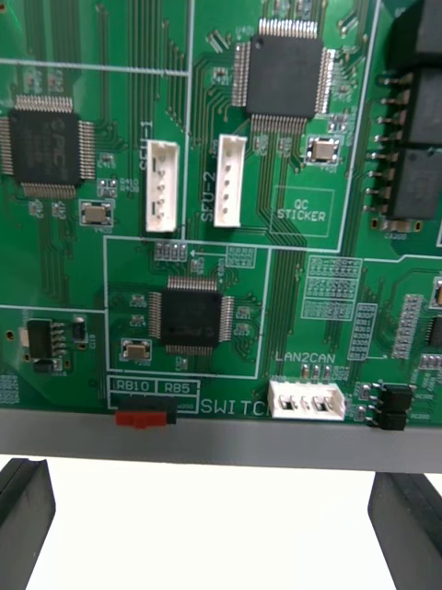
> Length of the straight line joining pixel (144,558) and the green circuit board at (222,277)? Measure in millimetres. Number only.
156
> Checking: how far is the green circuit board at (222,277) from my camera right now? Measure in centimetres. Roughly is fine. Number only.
6
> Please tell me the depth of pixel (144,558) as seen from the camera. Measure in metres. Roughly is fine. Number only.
0.16
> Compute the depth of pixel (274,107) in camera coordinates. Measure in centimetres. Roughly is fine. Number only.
5
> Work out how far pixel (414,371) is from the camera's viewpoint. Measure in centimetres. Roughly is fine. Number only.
6
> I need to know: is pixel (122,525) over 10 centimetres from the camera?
Yes.
